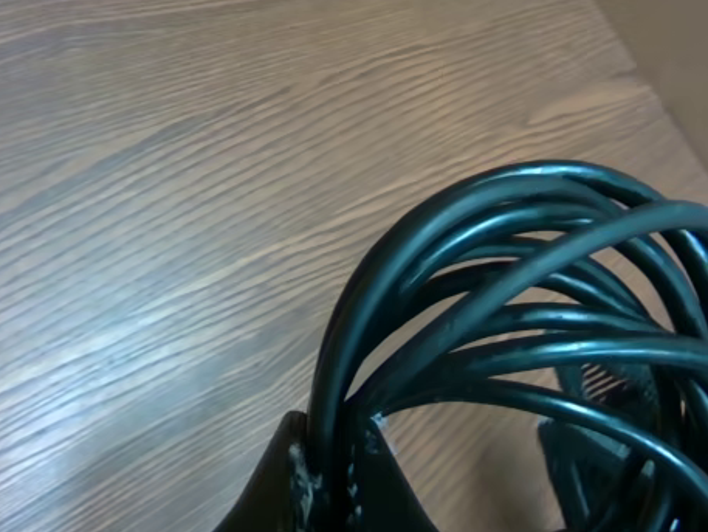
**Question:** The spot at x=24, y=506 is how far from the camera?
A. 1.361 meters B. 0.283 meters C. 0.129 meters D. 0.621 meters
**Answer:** B. 0.283 meters

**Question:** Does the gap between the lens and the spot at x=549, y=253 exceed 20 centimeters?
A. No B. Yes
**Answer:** A. No

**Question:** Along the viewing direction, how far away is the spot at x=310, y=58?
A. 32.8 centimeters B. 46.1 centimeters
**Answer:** B. 46.1 centimeters

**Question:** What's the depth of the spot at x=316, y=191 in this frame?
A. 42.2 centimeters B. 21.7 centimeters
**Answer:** A. 42.2 centimeters

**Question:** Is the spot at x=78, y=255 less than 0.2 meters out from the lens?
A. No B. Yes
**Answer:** A. No

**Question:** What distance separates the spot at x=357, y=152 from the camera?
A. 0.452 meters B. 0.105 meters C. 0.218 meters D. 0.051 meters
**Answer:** A. 0.452 meters

